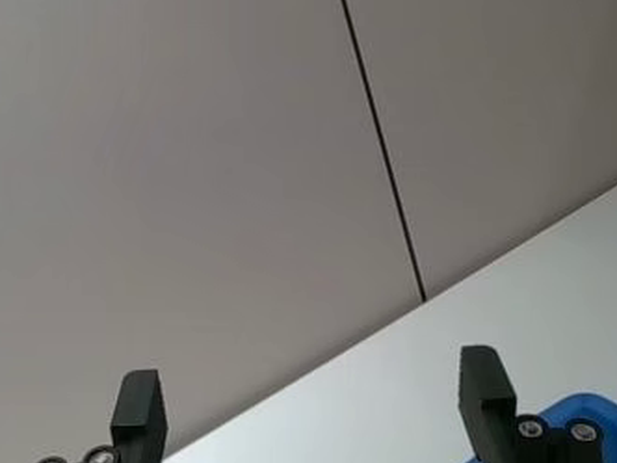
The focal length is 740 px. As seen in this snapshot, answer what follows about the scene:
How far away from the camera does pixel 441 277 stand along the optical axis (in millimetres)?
625

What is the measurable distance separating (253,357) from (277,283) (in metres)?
0.058

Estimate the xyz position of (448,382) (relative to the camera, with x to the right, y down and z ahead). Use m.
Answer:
(0.095, 0.101, 0.517)

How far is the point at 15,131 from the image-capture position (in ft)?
1.413

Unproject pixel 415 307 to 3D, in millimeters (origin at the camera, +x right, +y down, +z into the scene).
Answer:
(88, 61, 620)

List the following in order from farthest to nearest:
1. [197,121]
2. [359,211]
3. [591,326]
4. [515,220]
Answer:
1. [515,220]
2. [359,211]
3. [591,326]
4. [197,121]

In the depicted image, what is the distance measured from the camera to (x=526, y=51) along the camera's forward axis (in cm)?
60.8

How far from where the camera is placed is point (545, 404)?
1.558 feet

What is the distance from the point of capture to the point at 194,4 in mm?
462

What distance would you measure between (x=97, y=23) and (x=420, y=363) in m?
0.323

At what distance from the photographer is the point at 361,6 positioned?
0.522m

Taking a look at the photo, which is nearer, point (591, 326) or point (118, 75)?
point (118, 75)

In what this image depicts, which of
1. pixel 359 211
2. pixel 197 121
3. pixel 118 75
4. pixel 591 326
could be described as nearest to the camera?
pixel 118 75

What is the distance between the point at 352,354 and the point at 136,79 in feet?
0.857

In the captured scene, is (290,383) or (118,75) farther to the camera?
(290,383)

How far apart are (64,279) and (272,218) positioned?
14.9 cm

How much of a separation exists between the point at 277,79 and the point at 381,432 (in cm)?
24.5

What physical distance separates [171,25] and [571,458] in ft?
1.244

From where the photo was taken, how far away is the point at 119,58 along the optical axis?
44.9 centimetres

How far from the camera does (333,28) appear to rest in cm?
51.6

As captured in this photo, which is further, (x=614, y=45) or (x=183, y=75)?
(x=614, y=45)

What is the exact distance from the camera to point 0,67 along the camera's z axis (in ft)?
1.367

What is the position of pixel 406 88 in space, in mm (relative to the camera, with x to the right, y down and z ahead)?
(75, -111, 559)
